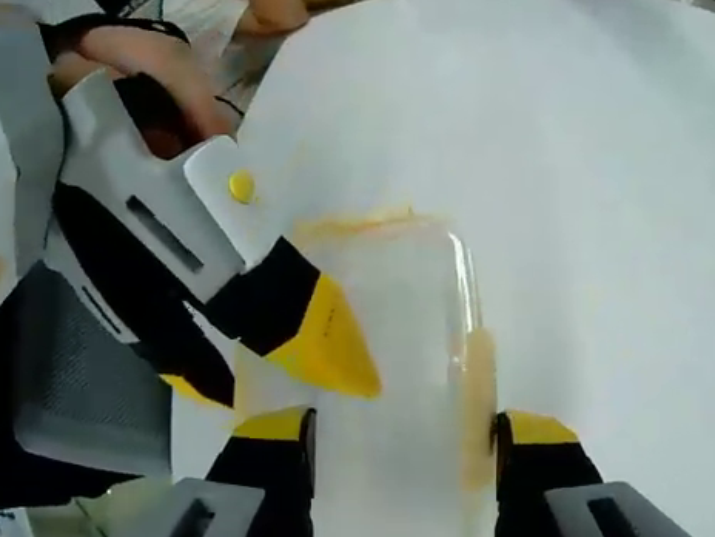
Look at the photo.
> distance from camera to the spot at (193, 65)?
0.073 m
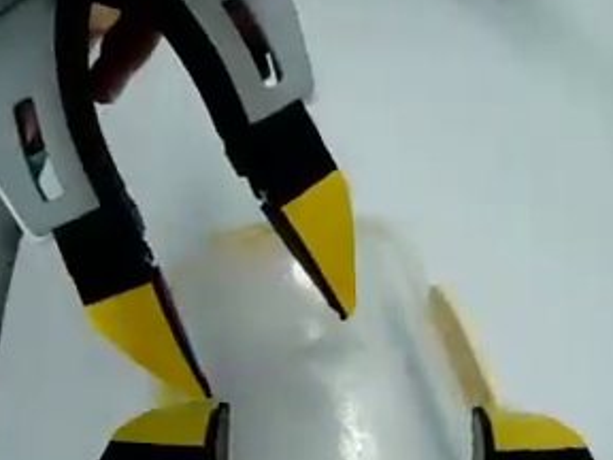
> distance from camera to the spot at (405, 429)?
0.205 m
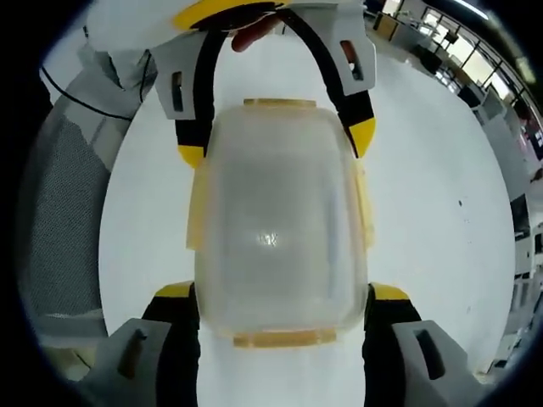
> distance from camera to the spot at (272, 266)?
0.122 m
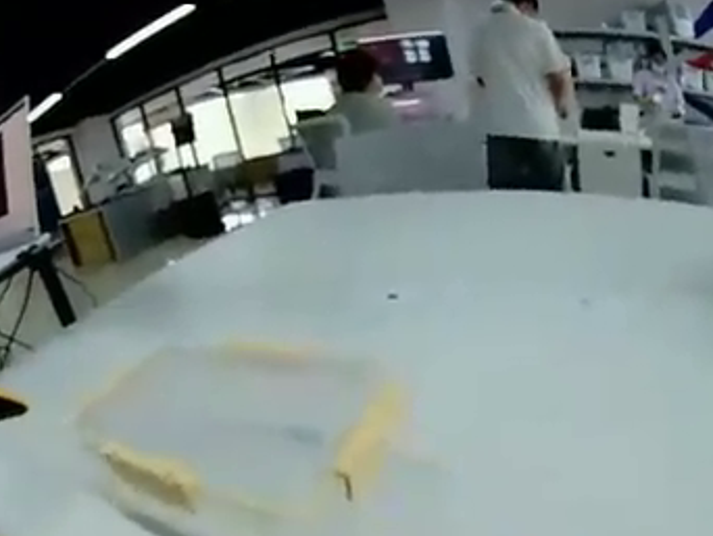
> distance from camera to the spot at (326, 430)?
0.289 m
